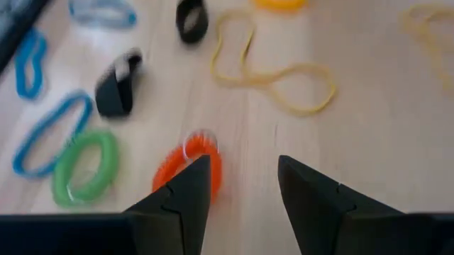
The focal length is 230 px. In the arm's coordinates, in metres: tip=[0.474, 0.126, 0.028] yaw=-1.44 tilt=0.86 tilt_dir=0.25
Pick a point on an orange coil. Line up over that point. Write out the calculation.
Orange coil: pixel (199, 146)
Where the gripper would land: (251, 186)
Offset right in the picture ≈ -0.033 m
Offset up in the picture ≈ 0.026 m
Picture right, in the arm's axes = (cos(yaw), sin(yaw)) = (cos(-1.44), sin(-1.44)) = (0.130, -0.991)
Picture up, in the arm's axes = (-sin(yaw), cos(yaw)) = (0.991, 0.130)
Move = offset right * picture right + offset up * picture up = -0.033 * (0.130, -0.991) + 0.026 * (0.991, 0.130) = (0.021, 0.036) m
Target = tip + move = (0.474, 0.126) + (0.021, 0.036) = (0.495, 0.162) m
Length of the move = sqrt(0.021^2 + 0.036^2) = 0.042 m
Lined up before the move (within 0.02 m)? 0.042 >= 0.02, so no
